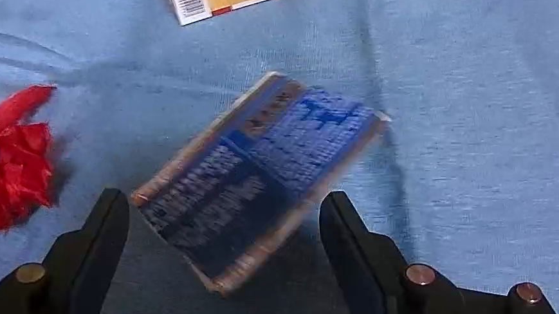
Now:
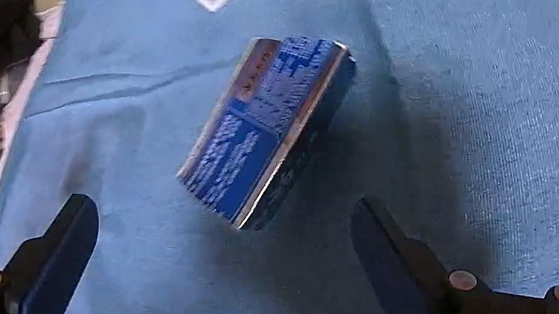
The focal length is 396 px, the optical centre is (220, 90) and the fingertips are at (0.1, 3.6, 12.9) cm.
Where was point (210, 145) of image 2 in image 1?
[188, 173]
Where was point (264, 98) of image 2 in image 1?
[278, 143]
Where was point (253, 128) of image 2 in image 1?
[258, 172]
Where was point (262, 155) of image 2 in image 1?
[266, 209]
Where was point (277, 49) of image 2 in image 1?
[301, 93]
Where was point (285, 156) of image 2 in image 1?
[301, 220]
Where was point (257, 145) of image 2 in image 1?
[262, 194]
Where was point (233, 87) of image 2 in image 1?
[231, 116]
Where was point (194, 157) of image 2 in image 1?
[162, 182]
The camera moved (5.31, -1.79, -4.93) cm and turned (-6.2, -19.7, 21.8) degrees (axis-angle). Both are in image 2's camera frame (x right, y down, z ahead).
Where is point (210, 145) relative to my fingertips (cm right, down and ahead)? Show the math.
Same point in image 1: (188, 173)
Lens distortion: small
Without the rotation = (188, 173) rotated by (6.2, 19.7, -21.8) degrees = (349, 112)
Shift in x = 349 − 210 = 139 px
Pixels from centre = 349 − 220 = 129 px
Depth = (focal length × move right − pixels from centre × move ahead) / shift = (396 × 5.31 − 129 × (-4.93)) / 139 = (2102.76 − (-635.97)) / 139 = 2738.73 / 139 = 19.7 cm
Right of the camera = (x − centre x) × depth / focal length = (210 − 220) × 19.7 / 396 = -0.5 cm
Down from the camera = (y − centre y) × depth / focal length = (145 − 90) × 19.7 / 396 = 2.7 cm
Offset = (right, down, depth) − fingertips = (-0.5, 2.7, 19.7) − (0.1, 3.6, 12.9) = (-0.6, -0.9, 6.8) cm
Between the fingers? no
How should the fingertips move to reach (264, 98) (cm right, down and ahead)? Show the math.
Same point in image 1: (278, 143)
Lens distortion: small
Without the rotation = (278, 143) rotated by (6.2, 19.7, -21.8) degrees = (436, 48)
Shift in x = 436 − 264 = 172 px
Pixels from centre = 436 − 220 = 216 px
Depth = (focal length × move right − pixels from centre × move ahead) / shift = (396 × 5.31 − 216 × (-4.93)) / 172 = (2102.76 − (-1064.88)) / 172 = 3167.64 / 172 = 18.4 cm
Right of the camera = (x − centre x) × depth / focal length = (264 − 220) × 18.4 / 396 = 2.0 cm
Down from the camera = (y − centre y) × depth / focal length = (98 − 90) × 18.4 / 396 = 0.4 cm
Offset = (right, down, depth) − fingertips = (2.0, 0.4, 18.4) − (0.1, 3.6, 12.9) = (1.9, -3.2, 5.5) cm
Between the fingers? no
